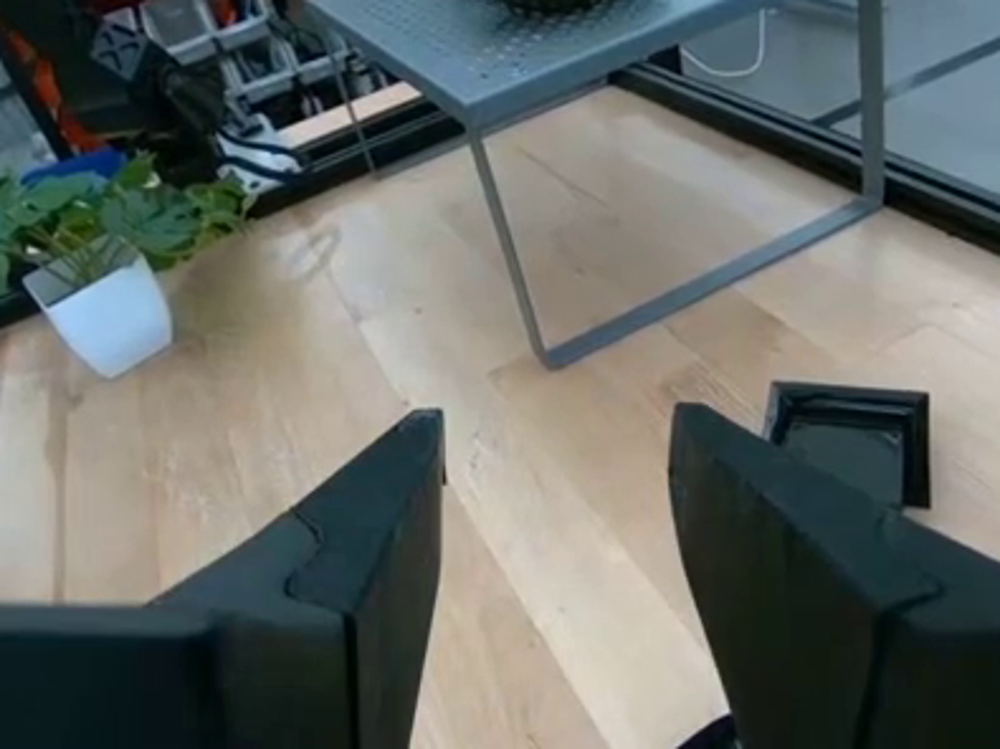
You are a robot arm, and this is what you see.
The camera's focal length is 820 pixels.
Q1. How far away is the black mini plate @ (851, 428) from the hand's fingertips?
A1. Approximately 281 millimeters.

